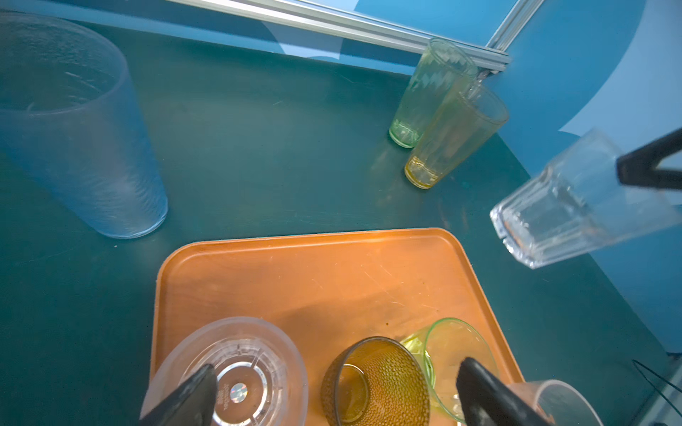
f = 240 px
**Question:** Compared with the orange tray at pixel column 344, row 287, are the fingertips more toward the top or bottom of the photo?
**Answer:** bottom

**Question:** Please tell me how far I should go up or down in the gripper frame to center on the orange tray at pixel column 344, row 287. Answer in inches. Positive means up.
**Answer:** -3.4

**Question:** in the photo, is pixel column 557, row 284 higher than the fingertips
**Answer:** yes

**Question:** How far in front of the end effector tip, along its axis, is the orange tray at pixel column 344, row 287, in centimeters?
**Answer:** 15.9

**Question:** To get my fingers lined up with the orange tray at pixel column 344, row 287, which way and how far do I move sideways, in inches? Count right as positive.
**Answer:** 0.5

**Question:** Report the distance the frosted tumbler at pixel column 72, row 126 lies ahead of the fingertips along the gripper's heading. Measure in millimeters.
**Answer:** 79

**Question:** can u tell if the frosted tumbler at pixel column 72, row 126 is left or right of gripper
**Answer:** left

